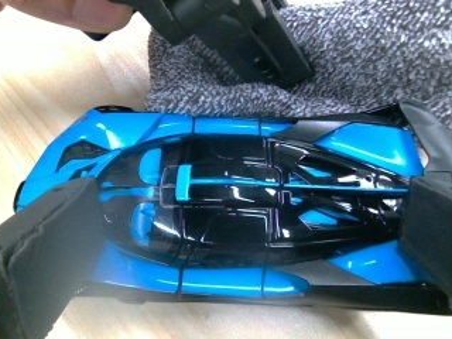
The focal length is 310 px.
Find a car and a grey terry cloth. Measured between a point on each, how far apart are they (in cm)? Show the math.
Car: pixel (253, 205), depth ≈ 9.4 cm
Grey terry cloth: pixel (427, 51), depth ≈ 10.6 cm
Gap in the image plane ≈ 8.1 cm
Depth gap = 10.6 − 9.4 = 1.2 cm
Total distance = √(gap in the image plane² + depth gap²) = √(8.1² + 1.2²) = 8.2 cm
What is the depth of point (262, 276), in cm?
9.1
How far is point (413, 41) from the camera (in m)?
0.107
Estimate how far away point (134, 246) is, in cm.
9.3
